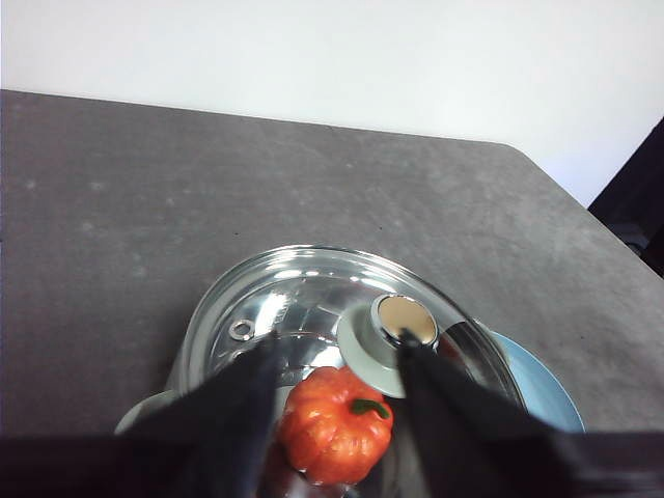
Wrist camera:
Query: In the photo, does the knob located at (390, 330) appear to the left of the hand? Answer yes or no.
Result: No.
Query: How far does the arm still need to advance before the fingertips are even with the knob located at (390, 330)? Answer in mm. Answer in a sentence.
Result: Projected onto the approach axis, the distance from the fingertips to the knob located at (390, 330) comes to 123 mm.
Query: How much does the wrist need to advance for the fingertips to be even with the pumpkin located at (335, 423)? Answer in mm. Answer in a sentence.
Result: Projected onto the approach axis, the distance from the fingertips to the pumpkin located at (335, 423) comes to 135 mm.
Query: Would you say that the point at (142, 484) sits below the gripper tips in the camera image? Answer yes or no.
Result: Yes.
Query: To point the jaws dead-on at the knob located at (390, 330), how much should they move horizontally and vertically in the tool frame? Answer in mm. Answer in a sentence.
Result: The in-plane displacement from the gripper axis to the knob located at (390, 330) amounts to 29 mm to the right and 67 mm down.
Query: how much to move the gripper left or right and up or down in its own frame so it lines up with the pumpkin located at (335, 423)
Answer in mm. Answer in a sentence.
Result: The sideways and vertical offset from the gripper's axis to the pumpkin located at (335, 423) is 3 mm to the left and 144 mm down.
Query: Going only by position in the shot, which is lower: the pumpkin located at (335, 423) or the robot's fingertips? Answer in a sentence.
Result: In the shot, the pumpkin located at (335, 423) appears lower than the robot's fingertips.
